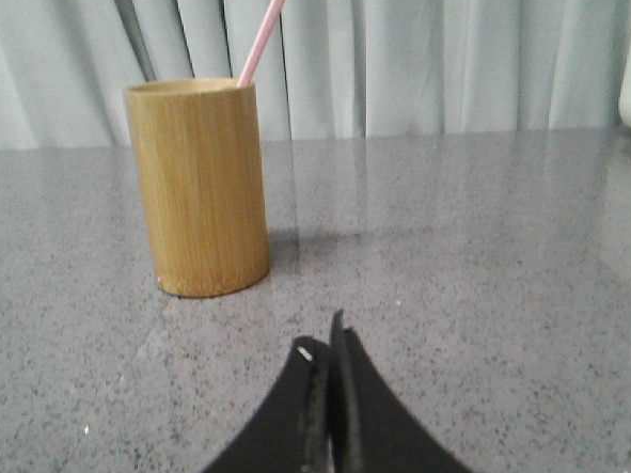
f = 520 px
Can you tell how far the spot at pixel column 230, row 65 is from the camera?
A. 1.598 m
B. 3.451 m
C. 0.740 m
C
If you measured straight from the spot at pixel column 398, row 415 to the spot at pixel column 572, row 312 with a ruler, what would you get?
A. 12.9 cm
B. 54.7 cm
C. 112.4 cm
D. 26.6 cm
D
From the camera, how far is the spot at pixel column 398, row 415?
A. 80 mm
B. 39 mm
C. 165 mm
A
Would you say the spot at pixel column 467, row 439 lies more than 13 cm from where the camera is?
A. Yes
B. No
A
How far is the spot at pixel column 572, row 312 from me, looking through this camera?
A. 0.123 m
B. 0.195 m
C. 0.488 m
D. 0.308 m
D
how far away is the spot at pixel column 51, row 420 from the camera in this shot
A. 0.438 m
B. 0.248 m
B
